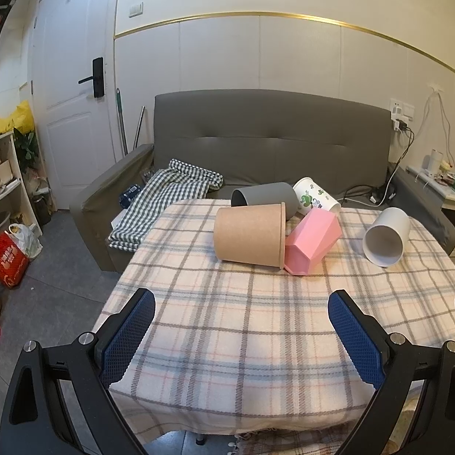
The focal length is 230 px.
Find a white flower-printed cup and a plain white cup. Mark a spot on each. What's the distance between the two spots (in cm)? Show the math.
White flower-printed cup: pixel (314, 194), depth ≈ 38.5 cm
Plain white cup: pixel (387, 240), depth ≈ 31.3 cm
Gap across the image ≈ 13.5 cm
Depth gap = 38.5 − 31.3 = 7.2 cm
Distance = √(gap across the image² + depth gap²) = √(13.5² + 7.2²) = 15.3 cm
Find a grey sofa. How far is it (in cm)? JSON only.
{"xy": [268, 135], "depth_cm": 93.2}
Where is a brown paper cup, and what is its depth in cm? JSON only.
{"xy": [249, 236], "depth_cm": 26.9}
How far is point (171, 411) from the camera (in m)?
0.152
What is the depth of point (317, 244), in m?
0.281
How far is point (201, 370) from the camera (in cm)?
18.5
